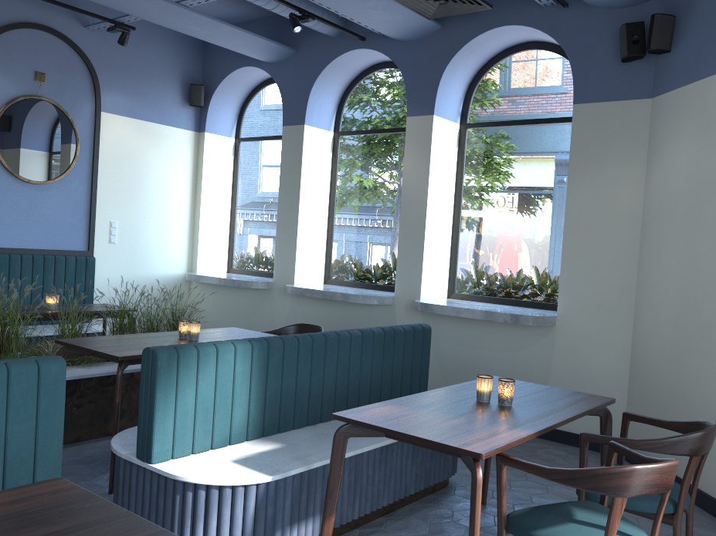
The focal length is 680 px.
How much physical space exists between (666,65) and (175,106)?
17.4ft

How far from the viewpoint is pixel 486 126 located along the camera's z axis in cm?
640

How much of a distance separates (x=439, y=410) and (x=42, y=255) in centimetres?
521

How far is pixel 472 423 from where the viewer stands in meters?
2.81

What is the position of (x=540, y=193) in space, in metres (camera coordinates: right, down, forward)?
(1.62, -0.67, 6.08)

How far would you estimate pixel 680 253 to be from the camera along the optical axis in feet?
14.9

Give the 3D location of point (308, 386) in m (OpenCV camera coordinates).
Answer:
(-0.27, 0.64, 3.70)

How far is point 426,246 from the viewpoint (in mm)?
6277

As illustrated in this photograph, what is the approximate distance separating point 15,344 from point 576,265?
412cm

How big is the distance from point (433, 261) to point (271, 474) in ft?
12.3

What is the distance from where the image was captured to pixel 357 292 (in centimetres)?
659

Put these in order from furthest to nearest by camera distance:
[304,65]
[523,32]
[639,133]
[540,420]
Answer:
1. [304,65]
2. [523,32]
3. [639,133]
4. [540,420]

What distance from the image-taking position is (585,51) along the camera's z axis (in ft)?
17.5

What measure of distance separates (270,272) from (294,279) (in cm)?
99

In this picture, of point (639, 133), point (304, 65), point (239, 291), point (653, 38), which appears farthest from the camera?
point (239, 291)

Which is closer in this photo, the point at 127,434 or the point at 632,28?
the point at 127,434

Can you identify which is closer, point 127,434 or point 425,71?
point 127,434

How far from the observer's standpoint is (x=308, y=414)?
3718 millimetres

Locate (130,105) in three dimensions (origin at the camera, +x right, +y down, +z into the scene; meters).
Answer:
(-2.49, -1.78, 7.49)

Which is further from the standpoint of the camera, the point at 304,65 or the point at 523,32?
the point at 304,65

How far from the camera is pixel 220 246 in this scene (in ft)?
27.9

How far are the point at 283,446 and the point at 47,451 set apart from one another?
113 cm

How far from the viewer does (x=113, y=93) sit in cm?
734
